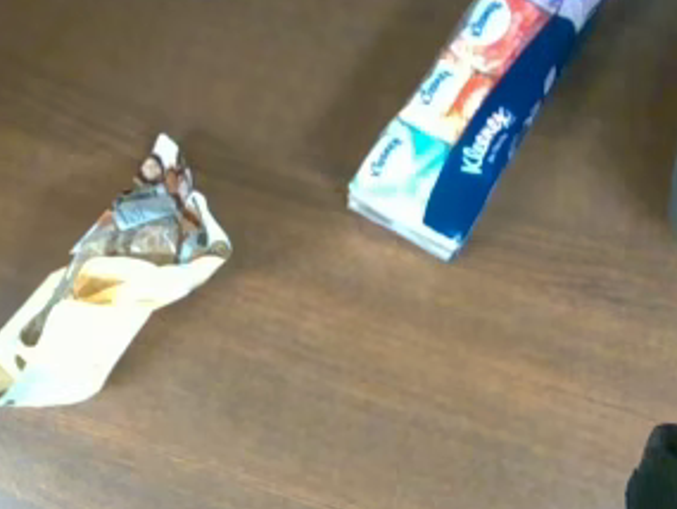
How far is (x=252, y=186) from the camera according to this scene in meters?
0.52

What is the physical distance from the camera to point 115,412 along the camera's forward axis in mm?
484

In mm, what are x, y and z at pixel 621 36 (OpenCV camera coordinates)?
(191, -149, 544)

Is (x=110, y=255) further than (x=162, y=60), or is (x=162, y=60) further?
(x=162, y=60)

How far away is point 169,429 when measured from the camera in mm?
482

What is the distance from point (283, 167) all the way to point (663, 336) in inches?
10.14

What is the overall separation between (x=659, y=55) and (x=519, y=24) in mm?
120

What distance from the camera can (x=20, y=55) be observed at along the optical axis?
1.804 feet

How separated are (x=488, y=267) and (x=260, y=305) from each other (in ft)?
0.48

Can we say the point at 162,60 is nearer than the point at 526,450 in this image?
No

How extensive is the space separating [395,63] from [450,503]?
0.29 meters

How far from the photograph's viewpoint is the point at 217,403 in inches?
19.12

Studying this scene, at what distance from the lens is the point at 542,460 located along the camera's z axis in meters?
0.48

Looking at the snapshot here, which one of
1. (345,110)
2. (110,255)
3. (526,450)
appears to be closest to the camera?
(110,255)

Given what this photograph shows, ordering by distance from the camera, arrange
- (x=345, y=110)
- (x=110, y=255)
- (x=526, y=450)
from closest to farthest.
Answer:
(x=110, y=255), (x=526, y=450), (x=345, y=110)

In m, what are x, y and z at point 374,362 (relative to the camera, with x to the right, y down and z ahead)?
(0.020, 0.066, 0.491)

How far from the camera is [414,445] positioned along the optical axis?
47.9cm

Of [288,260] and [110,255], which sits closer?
[110,255]

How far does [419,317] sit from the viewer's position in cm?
49.8

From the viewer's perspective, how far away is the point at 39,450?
47.9 centimetres

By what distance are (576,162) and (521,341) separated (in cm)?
12.4

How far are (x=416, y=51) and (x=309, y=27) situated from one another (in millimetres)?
78

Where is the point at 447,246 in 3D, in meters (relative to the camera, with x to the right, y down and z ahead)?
(0.063, -0.006, 0.468)
